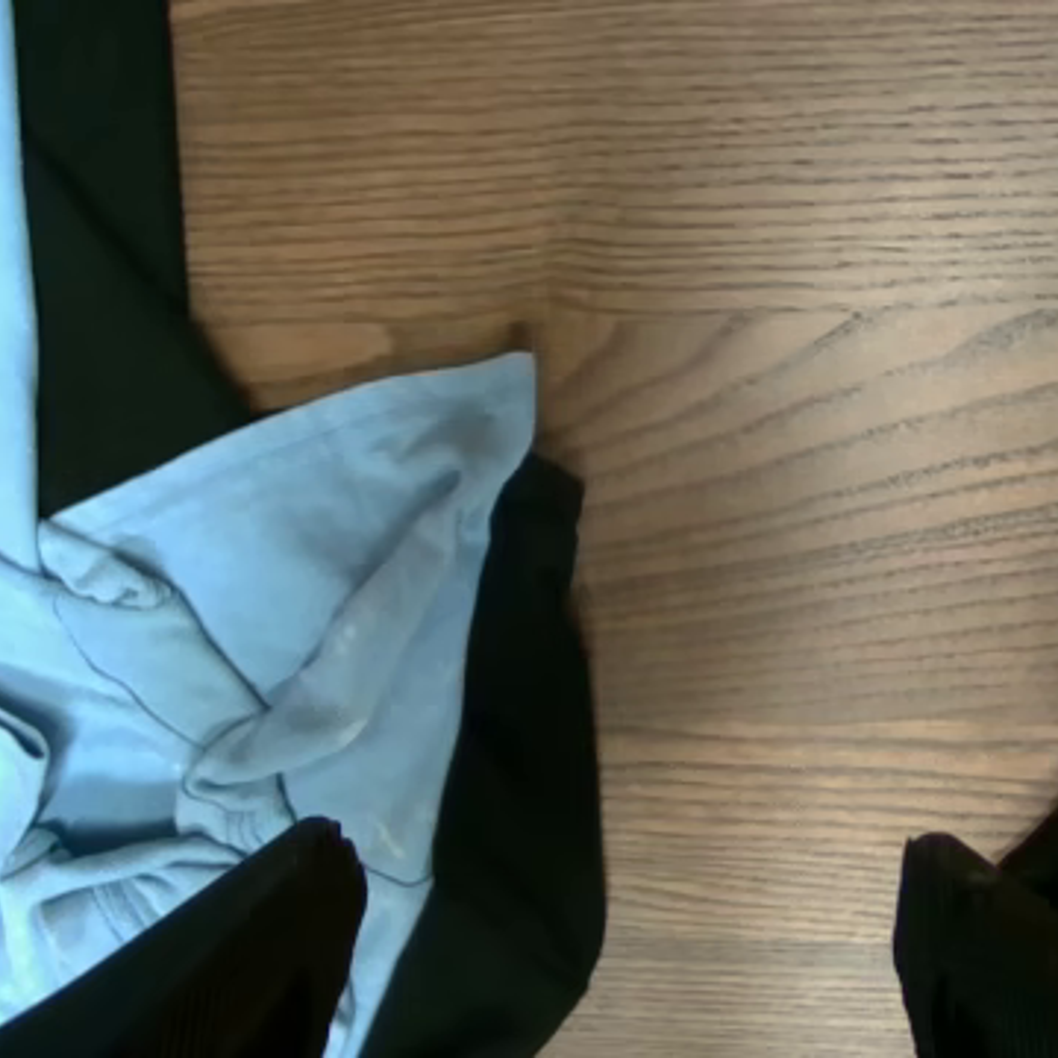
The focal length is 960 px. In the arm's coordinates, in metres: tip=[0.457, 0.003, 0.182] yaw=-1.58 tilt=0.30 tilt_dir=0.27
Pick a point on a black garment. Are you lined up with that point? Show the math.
Black garment: at (139, 398)
Spot straight below the gripper: (680, 543)
Offset right in the image ≈ -0.151 m
Offset up in the image ≈ 0.040 m
Image right, in the arm's axes = (cos(yaw), sin(yaw)) = (cos(-1.58), sin(-1.58)) = (-0.009, -1.000)
Image up, in the arm's axes = (-sin(yaw), cos(yaw)) = (1.000, -0.009)
Move = offset right * image right + offset up * image up = -0.151 * (-0.009, -1.000) + 0.040 * (1.000, -0.009) = (0.041, 0.151) m
Target = tip + move = (0.457, 0.003) + (0.041, 0.151) = (0.498, 0.154) m
Distance to move = sqrt(0.041^2 + 0.151^2) = 0.156 m
Lined up (within 0.02 m)? 0.156 >= 0.02, so no
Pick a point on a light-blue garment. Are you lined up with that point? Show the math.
Light-blue garment: at (22, 706)
Spot straight below the gripper: (680, 543)
Offset right in the image ≈ -0.197 m
Offset up in the image ≈ -0.053 m
Image right, in the arm's axes = (cos(yaw), sin(yaw)) = (cos(-1.58), sin(-1.58)) = (-0.009, -1.000)
Image up, in the arm's axes = (-sin(yaw), cos(yaw)) = (1.000, -0.009)
Move = offset right * image right + offset up * image up = -0.197 * (-0.009, -1.000) + (-0.053) * (1.000, -0.009) = (-0.051, 0.197) m
Target = tip + move = (0.457, 0.003) + (-0.051, 0.197) = (0.406, 0.200) m
Distance to move = sqrt((-0.051)^2 + 0.197^2) = 0.203 m
Lined up (within 0.02 m)? 0.203 >= 0.02, so no
